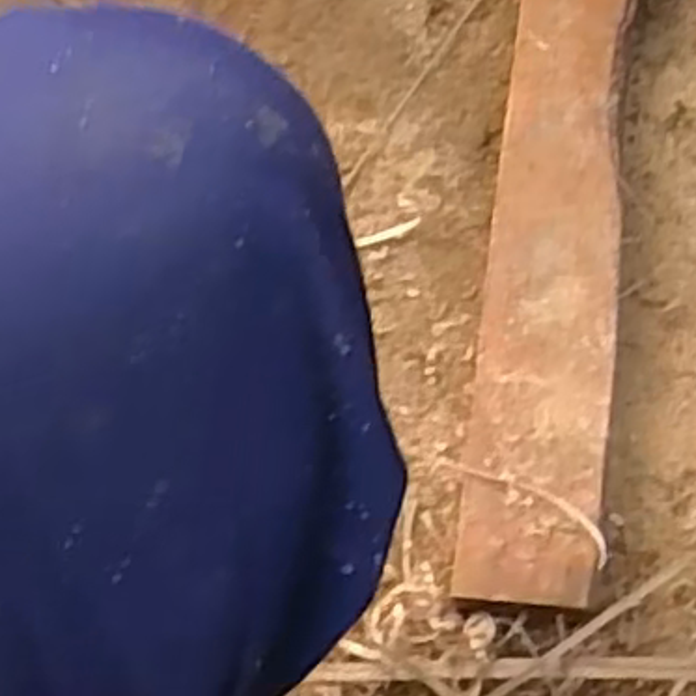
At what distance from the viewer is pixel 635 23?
86.7 centimetres

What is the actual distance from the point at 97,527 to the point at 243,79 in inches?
4.95

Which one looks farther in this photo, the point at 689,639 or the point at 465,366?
the point at 465,366

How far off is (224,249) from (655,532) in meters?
0.480

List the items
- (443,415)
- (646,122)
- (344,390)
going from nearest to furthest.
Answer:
(344,390), (443,415), (646,122)

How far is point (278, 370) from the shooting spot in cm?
31.8

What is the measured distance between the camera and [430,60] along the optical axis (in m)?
0.876

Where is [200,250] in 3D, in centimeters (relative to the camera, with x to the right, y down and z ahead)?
(-3.7, -2.5, 30.6)

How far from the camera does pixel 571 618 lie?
66.5cm

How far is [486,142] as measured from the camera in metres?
0.839

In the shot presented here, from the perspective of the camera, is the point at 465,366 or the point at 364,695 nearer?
the point at 364,695

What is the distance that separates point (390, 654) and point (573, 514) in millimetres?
131

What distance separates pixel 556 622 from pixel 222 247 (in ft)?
1.414

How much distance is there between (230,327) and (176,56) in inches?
3.04

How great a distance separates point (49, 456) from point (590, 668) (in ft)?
1.462

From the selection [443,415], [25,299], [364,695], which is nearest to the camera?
[25,299]

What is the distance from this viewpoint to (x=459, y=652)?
67.3cm

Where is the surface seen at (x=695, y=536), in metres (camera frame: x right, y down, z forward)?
(0.211, 0.115, 0.707)

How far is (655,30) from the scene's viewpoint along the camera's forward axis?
0.876 metres

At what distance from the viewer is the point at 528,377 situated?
0.726 metres

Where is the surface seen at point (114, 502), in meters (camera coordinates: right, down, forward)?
(-0.057, 0.038, 0.303)

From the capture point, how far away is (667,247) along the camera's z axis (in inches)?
31.07
